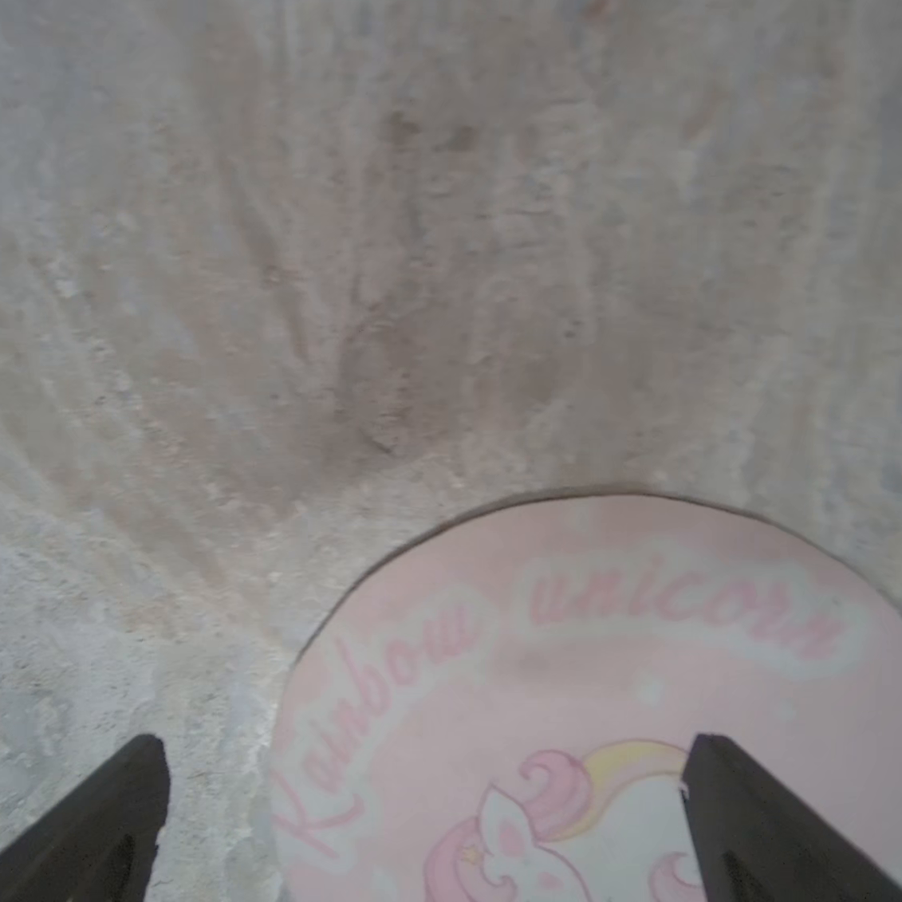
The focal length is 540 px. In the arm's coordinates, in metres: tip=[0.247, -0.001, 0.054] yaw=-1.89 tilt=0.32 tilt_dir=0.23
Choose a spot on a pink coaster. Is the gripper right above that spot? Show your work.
Pink coaster: pixel (504, 694)
Going straight down, the gripper lands at: (459, 628)
Offset right in the picture ≈ 0.012 m
Offset up in the picture ≈ -0.017 m
Picture right, in the arm's axes = (cos(yaw), sin(yaw)) = (cos(-1.89), sin(-1.89)) = (-0.314, -0.949)
Picture up, in the arm's axes = (-sin(yaw), cos(yaw)) = (0.949, -0.314)
Move = offset right * picture right + offset up * picture up = 0.012 * (-0.314, -0.949) + (-0.017) * (0.949, -0.314) = (-0.020, -0.006) m
Goal = tip + move = (0.247, -0.001) + (-0.020, -0.006) = (0.227, -0.007) m
Length of the move = sqrt((-0.020)^2 + (-0.006)^2) = 0.021 m
Lined up (within 0.02 m)? 0.021 >= 0.02, so no
